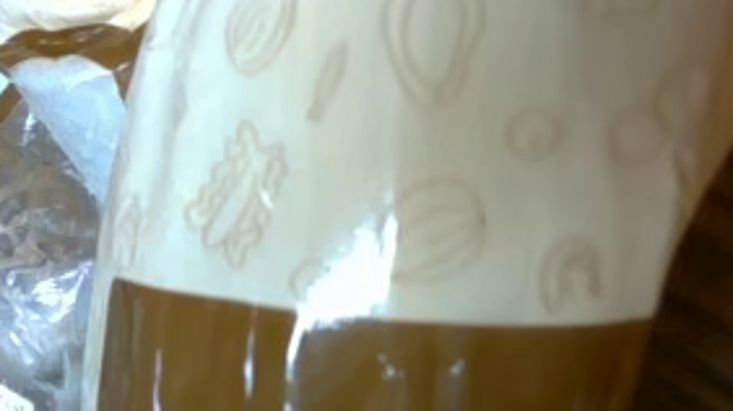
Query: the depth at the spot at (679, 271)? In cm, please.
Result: About 10.5 cm.
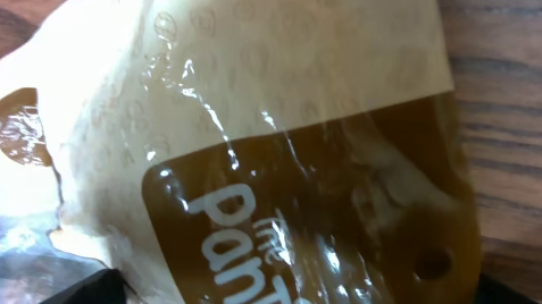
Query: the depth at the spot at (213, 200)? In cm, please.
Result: About 8.1 cm.
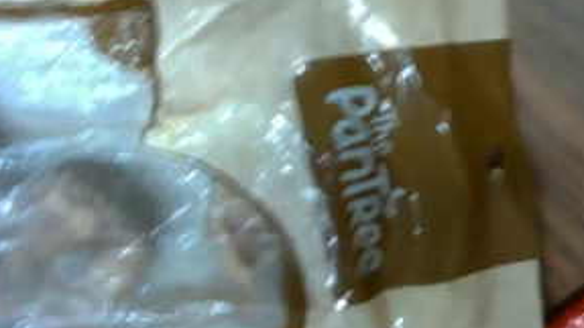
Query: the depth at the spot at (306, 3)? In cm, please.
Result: About 18.7 cm.
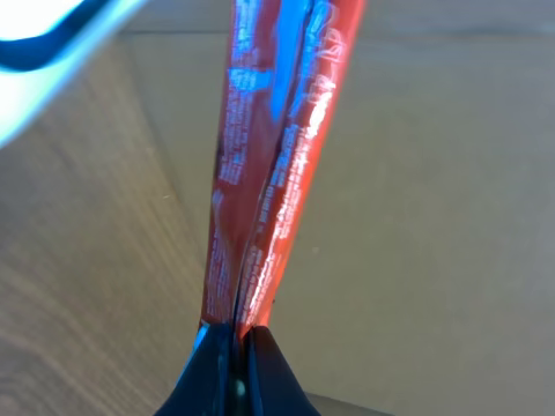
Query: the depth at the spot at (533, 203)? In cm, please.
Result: About 24.3 cm.
